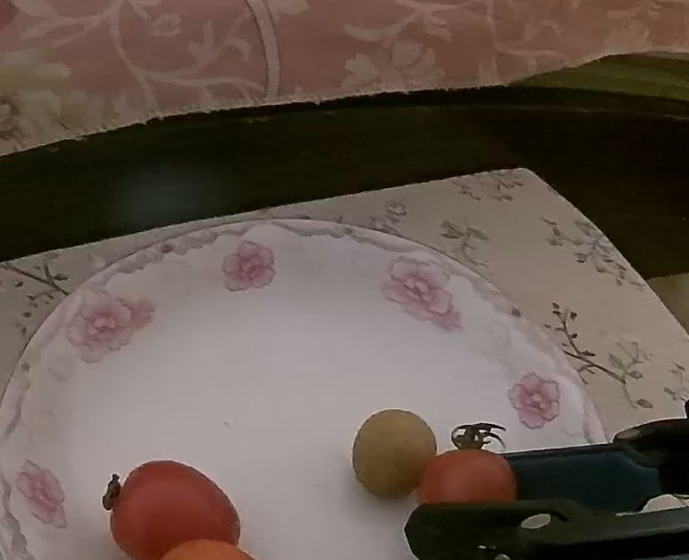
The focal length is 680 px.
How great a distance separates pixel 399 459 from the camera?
0.20m

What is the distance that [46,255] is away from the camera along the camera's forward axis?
0.875 ft

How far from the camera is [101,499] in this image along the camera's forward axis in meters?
0.18

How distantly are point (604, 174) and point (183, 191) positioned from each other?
26.7 cm

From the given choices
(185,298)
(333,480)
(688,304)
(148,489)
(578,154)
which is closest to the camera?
(148,489)

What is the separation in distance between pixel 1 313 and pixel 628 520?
0.23m

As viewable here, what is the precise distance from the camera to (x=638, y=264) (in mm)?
493

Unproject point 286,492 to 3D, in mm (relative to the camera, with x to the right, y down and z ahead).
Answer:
(-17, 65, 201)

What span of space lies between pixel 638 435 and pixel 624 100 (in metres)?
0.28

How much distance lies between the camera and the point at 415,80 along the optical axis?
0.30 metres

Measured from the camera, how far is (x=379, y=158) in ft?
1.06

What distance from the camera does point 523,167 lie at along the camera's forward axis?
1.220 feet

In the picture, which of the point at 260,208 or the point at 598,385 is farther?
the point at 260,208

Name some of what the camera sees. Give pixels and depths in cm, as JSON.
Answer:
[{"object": "oblong red tomato", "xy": [173, 510], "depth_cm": 16.3}]

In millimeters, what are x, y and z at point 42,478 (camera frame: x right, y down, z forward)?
(-84, 54, 172)

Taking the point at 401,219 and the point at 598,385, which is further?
the point at 401,219

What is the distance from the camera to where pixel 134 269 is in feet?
0.75

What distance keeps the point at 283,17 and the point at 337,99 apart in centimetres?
4.5
